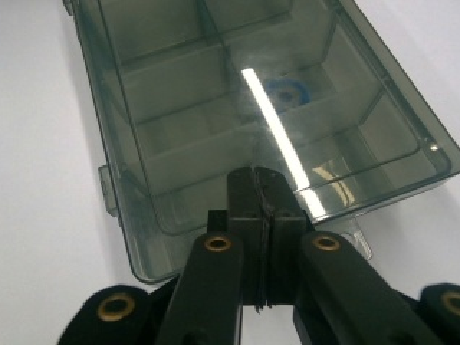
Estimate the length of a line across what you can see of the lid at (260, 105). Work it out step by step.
Actual span ~ 13.6 cm
Edges: (106, 144), (400, 70)
Span in pixels = sqrt((400 - 106)**2 + (144 - 70)**2) = 303 px
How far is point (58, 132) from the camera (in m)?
0.191
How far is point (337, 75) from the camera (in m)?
0.190
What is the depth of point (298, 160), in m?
0.173
